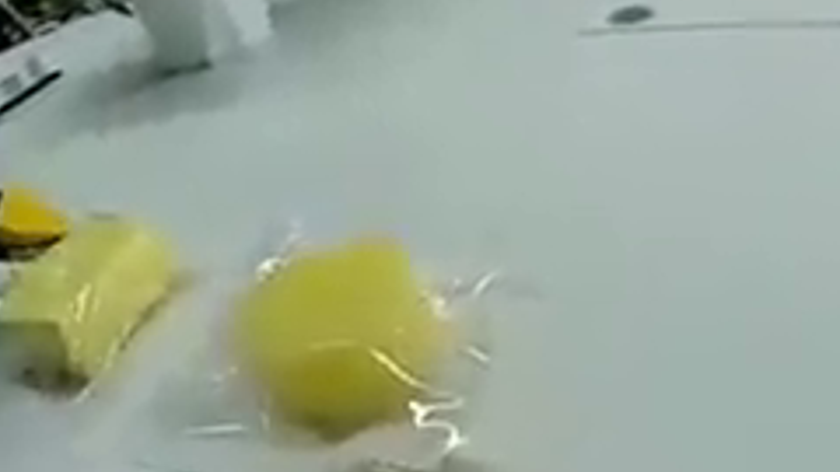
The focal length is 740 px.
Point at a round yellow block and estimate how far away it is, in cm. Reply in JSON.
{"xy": [344, 340], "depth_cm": 26.5}
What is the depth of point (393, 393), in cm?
27.0
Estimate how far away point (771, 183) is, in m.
0.344
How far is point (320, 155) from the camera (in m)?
0.485
